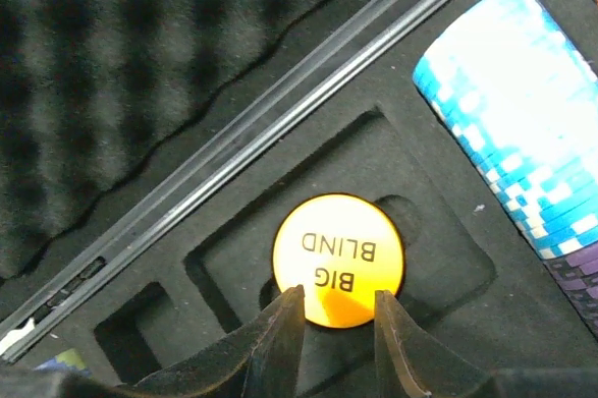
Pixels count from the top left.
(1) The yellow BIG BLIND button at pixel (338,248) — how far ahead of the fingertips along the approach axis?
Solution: 1.9 centimeters
